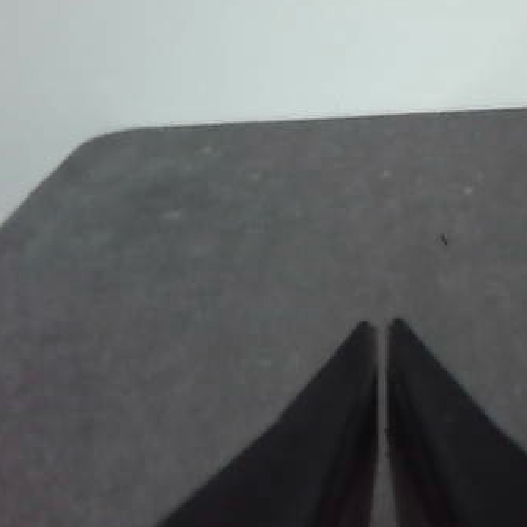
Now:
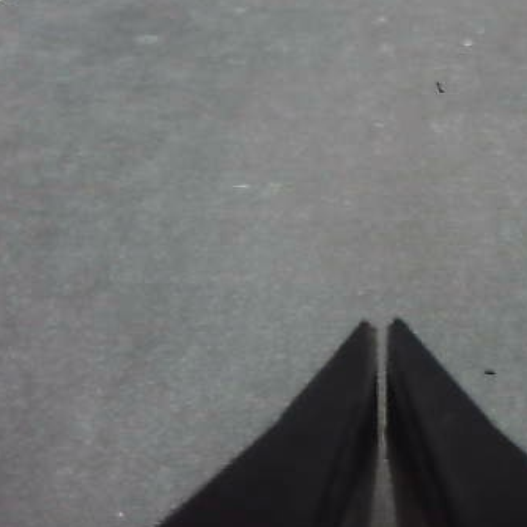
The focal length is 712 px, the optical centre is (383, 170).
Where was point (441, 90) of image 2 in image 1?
[446, 243]
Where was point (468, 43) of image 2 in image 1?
[468, 191]
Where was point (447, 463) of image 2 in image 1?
on the gripper
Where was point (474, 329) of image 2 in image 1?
hidden
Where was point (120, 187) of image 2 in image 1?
[152, 374]
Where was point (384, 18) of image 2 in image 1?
[389, 172]
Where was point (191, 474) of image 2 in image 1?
out of view
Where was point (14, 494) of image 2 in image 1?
out of view
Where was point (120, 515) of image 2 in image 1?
out of view
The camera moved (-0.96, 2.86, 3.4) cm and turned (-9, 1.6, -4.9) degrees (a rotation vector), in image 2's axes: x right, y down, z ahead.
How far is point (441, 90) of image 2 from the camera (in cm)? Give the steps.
Same point in image 1: (446, 243)
Lens distortion: small
Corrected for the turn = (446, 243) rotated by (9, -1.6, 4.9) degrees = (424, 135)
Shift in y = 135 - 90 = 45 px
Pixels from centre = 135 - 170 = -35 px
Depth = (focal length * move down - pixels from centre * move ahead) / shift = (712 * 2.86 - (-35) * 3.4) / 45 = (2036.32 - (-119)) / 45 = 2155.32 / 45 = 47.9 cm
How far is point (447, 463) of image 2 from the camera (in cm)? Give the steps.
Same point in image 1: it moves with the camera, so can't triangulate
Depth ~ 7.8 cm
